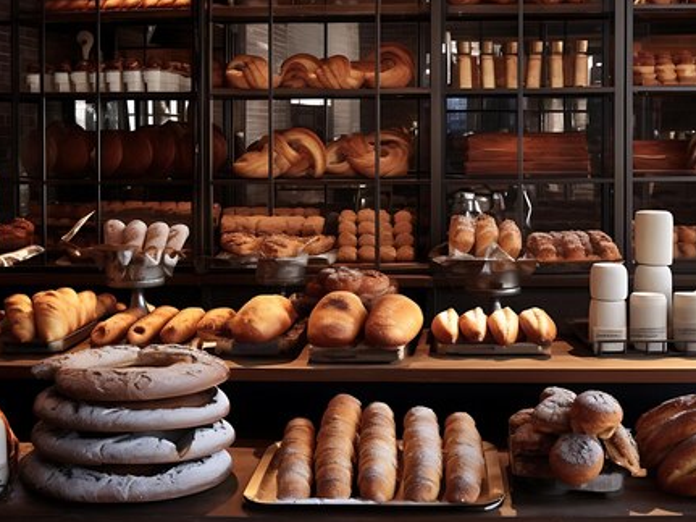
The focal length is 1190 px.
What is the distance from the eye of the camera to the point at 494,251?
3340 millimetres

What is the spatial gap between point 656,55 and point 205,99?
6.64ft

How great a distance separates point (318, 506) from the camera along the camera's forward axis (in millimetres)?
2179

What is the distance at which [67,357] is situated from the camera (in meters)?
2.39

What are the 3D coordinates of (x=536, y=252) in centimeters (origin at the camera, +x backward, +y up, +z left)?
(-481, 3, -76)

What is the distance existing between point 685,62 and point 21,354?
3.41m

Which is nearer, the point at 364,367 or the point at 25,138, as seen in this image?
the point at 364,367

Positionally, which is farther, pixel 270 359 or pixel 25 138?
pixel 25 138

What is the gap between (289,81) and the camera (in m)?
5.32

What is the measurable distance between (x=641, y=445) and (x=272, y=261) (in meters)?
1.36

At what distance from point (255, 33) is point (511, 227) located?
5.78 feet

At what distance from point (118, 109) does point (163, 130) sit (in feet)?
1.78

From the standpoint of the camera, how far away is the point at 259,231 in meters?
5.27

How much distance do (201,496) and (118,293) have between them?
2681 millimetres

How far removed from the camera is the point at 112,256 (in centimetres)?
330

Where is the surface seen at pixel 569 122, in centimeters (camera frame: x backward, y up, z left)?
(-587, 68, -109)

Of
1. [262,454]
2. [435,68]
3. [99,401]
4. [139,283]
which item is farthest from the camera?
[435,68]

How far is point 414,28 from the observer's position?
225 inches

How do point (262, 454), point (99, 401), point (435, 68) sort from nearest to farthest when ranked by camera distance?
1. point (99, 401)
2. point (262, 454)
3. point (435, 68)

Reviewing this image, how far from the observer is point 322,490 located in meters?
2.22

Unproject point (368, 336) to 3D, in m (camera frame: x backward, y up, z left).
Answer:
(-2.95, -0.19, -0.05)

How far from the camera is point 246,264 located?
4200mm

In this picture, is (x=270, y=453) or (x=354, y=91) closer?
(x=270, y=453)
